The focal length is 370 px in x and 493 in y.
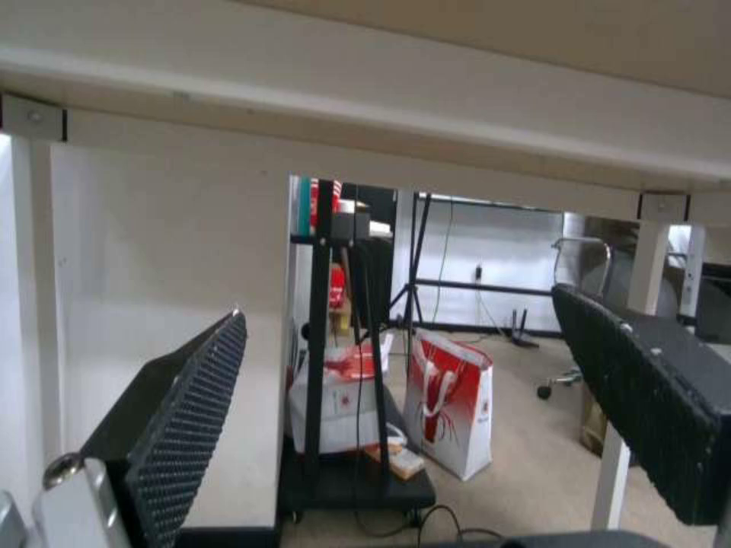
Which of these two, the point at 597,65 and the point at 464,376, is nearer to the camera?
the point at 597,65

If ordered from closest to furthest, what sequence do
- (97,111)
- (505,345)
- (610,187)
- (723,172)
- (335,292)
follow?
(723,172) → (97,111) → (610,187) → (335,292) → (505,345)

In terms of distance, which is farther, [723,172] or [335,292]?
[335,292]

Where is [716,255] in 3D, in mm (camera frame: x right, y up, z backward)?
(1256, 78, -1301)

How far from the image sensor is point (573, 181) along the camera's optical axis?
2.398 ft

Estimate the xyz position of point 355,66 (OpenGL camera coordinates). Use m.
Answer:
(-0.006, 0.108, -0.243)

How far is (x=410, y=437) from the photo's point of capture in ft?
4.451

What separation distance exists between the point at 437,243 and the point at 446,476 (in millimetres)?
1907

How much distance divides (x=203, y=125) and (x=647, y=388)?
2.140 feet

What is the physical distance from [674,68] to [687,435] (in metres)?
0.271

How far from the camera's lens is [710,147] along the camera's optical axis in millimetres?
286

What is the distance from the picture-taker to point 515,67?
258mm

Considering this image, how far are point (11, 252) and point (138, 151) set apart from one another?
0.352 m

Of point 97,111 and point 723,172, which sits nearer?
point 723,172

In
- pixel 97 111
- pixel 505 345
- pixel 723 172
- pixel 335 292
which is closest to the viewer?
pixel 723 172

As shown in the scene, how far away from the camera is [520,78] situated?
0.853ft

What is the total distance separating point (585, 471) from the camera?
1.335m

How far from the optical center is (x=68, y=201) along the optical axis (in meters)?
0.724

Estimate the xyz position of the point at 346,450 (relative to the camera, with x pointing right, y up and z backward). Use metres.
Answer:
(-0.050, -0.353, -1.044)

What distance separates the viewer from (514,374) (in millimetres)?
2247

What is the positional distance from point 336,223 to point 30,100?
597 millimetres

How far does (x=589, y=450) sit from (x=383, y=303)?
60.64 inches

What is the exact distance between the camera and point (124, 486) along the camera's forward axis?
67 mm
